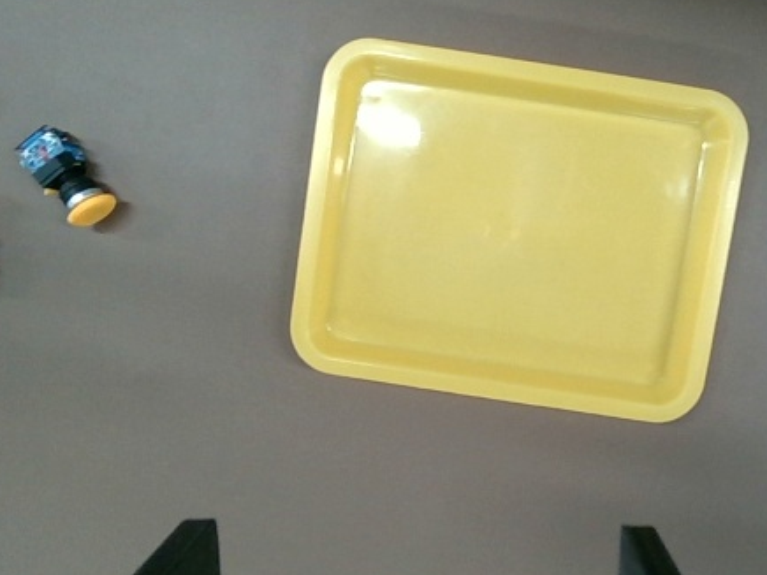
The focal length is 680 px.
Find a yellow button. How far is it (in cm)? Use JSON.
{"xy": [65, 176], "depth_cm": 53.7}
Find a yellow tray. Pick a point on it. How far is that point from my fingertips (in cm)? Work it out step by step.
Where the fingertips would meet: pixel (425, 537), depth ≈ 16.4 cm
Yellow tray: pixel (521, 227), depth ≈ 56.2 cm
Forward = object depth - fingertip depth = 56.2 - 16.4 = 39.8 cm
Right of the fingertips ≈ 5.3 cm
Down from the fingertips ≈ -11.1 cm
Total distance = √(forward² + right² + down²) = √(39.8² + 5.3² + (-11.1)²) = 41.7 cm
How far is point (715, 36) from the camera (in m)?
0.549
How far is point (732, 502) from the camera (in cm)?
57.6
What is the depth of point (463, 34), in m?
0.551
